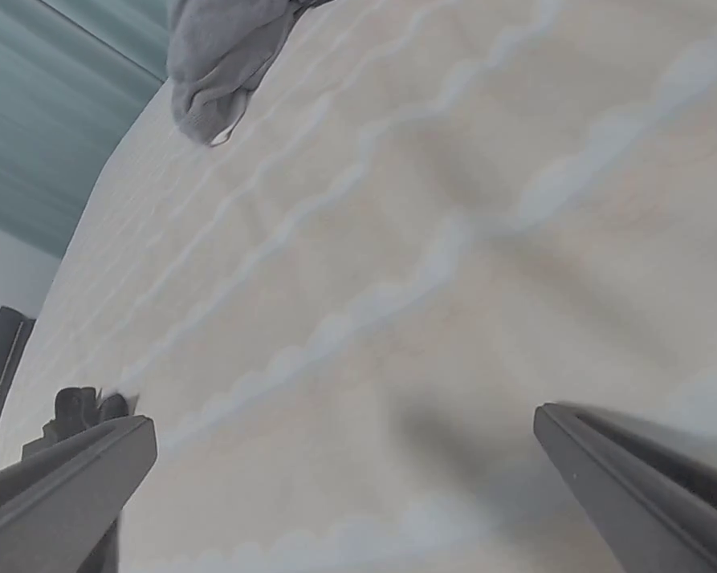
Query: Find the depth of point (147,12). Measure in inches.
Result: The camera sees point (147,12) at a depth of 49.3 in.
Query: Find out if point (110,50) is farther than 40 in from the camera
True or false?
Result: true
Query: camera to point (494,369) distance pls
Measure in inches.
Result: The camera is separated from point (494,369) by 4.6 in.
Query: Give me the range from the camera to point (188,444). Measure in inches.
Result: The range from the camera to point (188,444) is 8.5 in.
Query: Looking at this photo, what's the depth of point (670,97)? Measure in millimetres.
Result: The depth of point (670,97) is 99 mm.
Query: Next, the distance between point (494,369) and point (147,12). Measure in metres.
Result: The 3D distance between point (494,369) and point (147,12) comes to 1.765 m.
